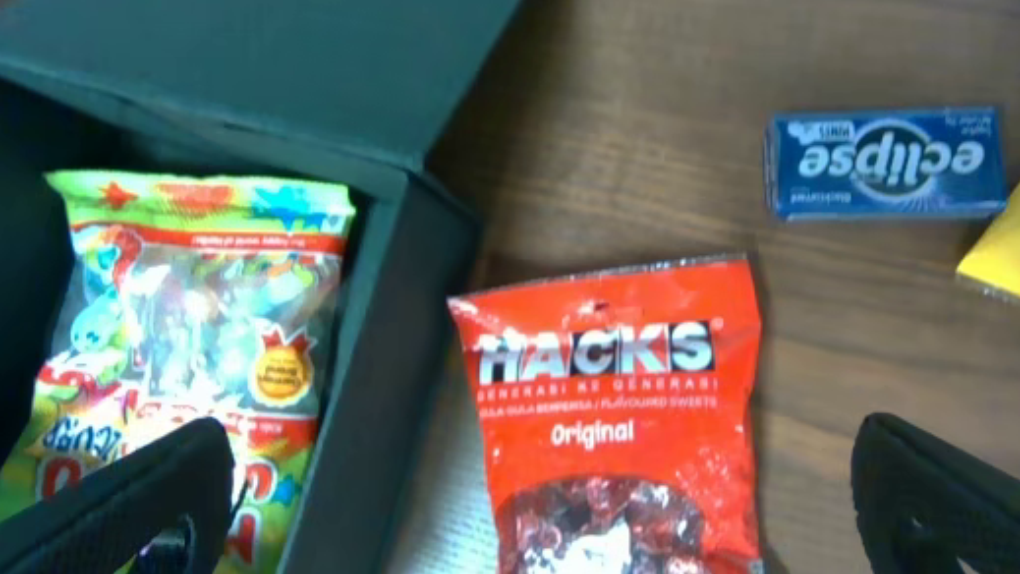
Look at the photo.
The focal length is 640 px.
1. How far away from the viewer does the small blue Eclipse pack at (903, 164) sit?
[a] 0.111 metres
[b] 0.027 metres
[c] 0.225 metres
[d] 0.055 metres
[c] 0.225 metres
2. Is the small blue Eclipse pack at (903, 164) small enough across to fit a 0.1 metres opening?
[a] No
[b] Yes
[b] Yes
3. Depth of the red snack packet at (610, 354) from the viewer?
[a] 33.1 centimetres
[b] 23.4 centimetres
[b] 23.4 centimetres
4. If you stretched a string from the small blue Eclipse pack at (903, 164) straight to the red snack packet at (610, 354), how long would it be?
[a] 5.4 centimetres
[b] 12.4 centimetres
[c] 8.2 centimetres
[b] 12.4 centimetres
